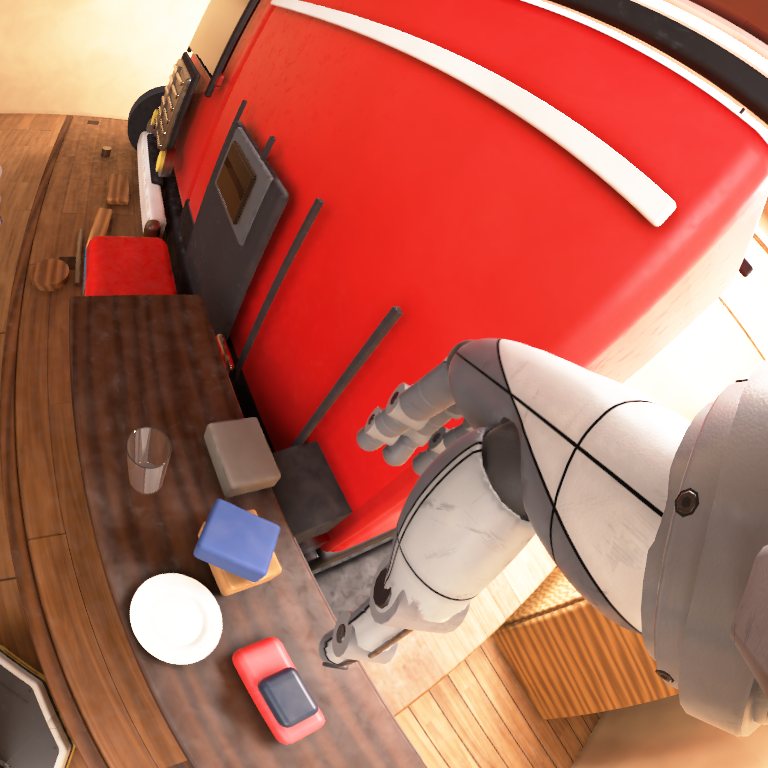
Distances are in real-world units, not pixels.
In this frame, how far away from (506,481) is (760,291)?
3866mm

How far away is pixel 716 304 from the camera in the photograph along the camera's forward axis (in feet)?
8.267

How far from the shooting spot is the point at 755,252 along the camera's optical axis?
2.171 meters

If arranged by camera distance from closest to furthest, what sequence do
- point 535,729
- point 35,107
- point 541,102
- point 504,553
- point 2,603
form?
point 504,553
point 541,102
point 2,603
point 535,729
point 35,107

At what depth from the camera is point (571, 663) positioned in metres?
1.458

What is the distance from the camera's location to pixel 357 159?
2.321 ft

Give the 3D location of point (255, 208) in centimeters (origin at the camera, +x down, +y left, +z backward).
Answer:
(-44.8, 32.8, -90.9)

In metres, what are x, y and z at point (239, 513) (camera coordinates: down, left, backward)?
(0.194, 0.216, -0.545)

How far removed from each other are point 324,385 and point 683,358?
340.0cm

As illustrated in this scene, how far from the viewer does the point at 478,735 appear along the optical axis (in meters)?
1.368

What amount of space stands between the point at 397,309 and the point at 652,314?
14.97 inches

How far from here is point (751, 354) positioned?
7.620ft

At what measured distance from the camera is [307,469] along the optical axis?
82.0 centimetres

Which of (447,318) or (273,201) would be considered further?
(273,201)

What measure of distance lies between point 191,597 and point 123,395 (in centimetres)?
41.0

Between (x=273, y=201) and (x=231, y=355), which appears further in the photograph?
(x=231, y=355)

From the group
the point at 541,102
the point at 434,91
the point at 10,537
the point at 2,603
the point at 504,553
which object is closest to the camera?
the point at 504,553

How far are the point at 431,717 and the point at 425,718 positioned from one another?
3.4cm

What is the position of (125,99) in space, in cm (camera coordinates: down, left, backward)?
(-316.7, 287.7, -293.7)

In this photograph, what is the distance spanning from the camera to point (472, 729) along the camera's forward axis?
54.39 inches

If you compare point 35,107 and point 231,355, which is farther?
point 35,107

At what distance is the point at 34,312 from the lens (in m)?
1.103

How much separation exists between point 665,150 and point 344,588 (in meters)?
1.149
